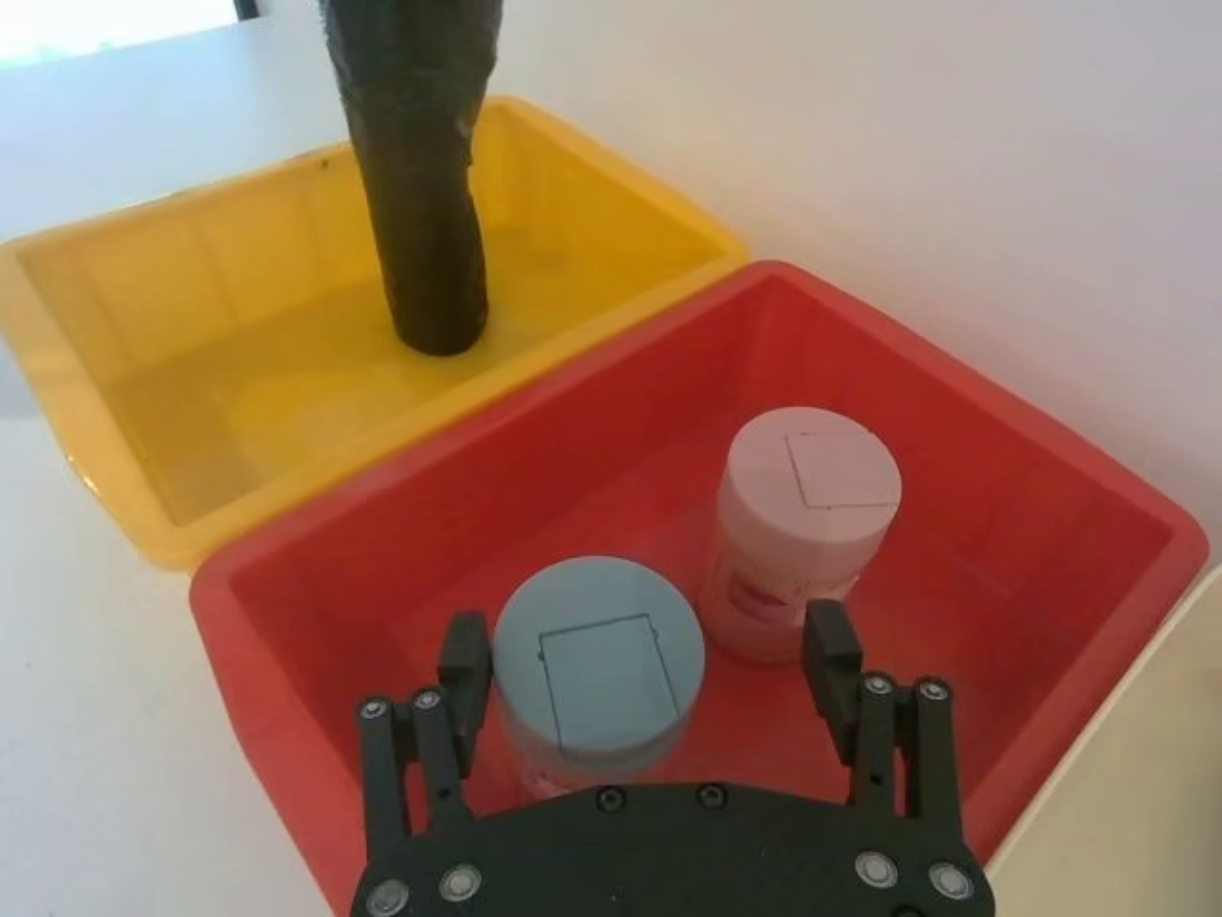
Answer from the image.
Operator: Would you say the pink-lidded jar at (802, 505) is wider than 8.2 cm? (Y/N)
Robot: N
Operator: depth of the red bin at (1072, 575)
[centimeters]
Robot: roughly 24.7 cm
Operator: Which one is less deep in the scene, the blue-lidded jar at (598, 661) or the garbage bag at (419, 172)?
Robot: the blue-lidded jar
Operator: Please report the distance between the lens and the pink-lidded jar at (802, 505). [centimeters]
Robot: roughly 19.9 cm
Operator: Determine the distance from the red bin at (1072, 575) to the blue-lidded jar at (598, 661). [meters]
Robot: roughly 0.175 m
